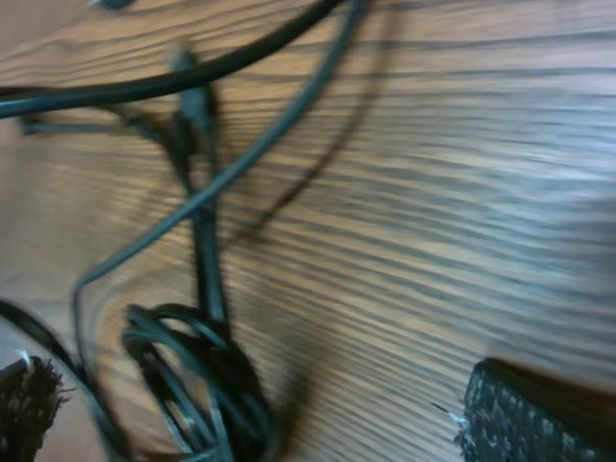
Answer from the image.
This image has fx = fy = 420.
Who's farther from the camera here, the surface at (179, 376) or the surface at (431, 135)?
the surface at (179, 376)
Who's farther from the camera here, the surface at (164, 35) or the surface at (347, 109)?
the surface at (164, 35)
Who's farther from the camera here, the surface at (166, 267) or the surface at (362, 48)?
the surface at (166, 267)
